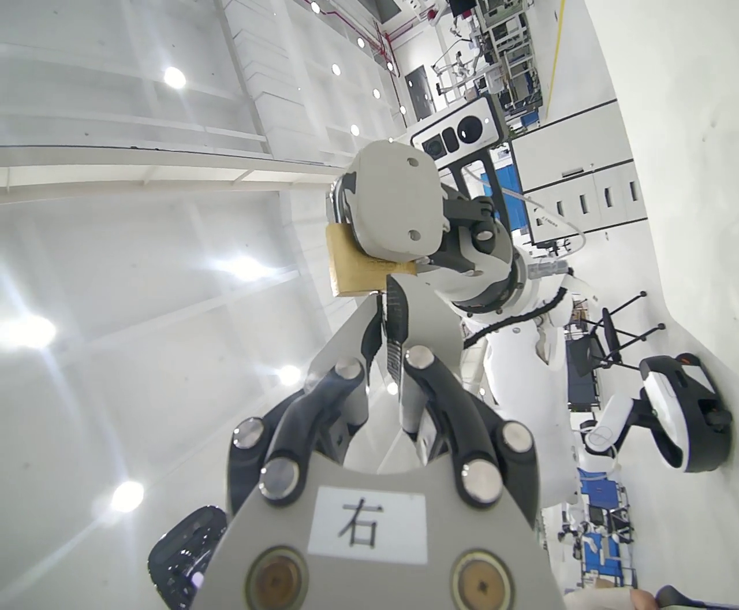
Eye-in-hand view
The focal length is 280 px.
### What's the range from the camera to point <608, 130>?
about 164 centimetres

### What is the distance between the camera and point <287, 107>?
about 377 centimetres

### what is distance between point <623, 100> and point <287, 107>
about 437 centimetres

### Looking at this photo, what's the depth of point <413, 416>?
about 9 centimetres

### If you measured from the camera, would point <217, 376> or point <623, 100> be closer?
point <623, 100>

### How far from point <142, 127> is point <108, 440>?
about 304 centimetres

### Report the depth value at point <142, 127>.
about 266 centimetres

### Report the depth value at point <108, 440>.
about 224 centimetres

